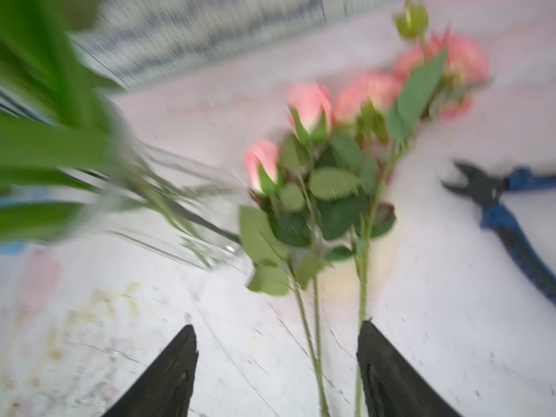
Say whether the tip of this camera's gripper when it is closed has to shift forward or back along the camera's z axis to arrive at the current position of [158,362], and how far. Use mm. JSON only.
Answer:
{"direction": "back", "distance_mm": 22}

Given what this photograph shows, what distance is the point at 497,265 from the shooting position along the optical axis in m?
0.20

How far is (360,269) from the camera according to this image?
0.732 feet

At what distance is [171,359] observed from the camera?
0.07m

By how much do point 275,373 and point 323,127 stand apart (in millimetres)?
240

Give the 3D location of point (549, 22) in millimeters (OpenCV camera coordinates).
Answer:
(270, -173, 234)

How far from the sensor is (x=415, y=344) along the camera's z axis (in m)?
0.21

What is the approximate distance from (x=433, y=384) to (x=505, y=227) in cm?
13.5

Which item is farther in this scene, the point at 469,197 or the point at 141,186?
the point at 469,197

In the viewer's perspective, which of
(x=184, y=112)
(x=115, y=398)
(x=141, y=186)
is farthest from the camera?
(x=184, y=112)

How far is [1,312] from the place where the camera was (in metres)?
0.42

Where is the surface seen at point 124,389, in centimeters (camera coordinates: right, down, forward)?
(-19.6, 21.5, 29.7)

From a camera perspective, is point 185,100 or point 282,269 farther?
point 185,100

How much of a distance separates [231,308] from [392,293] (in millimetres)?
174

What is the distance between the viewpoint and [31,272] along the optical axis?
41.9 centimetres

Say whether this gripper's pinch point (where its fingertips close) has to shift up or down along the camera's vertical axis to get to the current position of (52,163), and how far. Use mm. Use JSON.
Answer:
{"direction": "up", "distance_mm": 68}

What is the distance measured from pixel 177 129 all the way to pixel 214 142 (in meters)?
0.08

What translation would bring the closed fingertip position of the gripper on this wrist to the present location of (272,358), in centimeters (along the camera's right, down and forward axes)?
(-0.5, 9.7, 15.1)

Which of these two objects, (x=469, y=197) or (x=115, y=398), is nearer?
(x=469, y=197)

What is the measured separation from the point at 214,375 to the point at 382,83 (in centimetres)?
33.1

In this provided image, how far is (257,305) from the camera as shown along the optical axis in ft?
0.87

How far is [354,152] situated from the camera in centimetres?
23.5

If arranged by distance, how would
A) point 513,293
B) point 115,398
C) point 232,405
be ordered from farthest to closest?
point 115,398 → point 232,405 → point 513,293

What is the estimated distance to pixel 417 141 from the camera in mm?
250

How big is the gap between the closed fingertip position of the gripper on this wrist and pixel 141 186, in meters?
0.13

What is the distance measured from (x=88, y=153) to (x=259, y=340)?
0.23m

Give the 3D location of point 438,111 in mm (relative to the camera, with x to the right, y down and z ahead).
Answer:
(158, -90, 233)
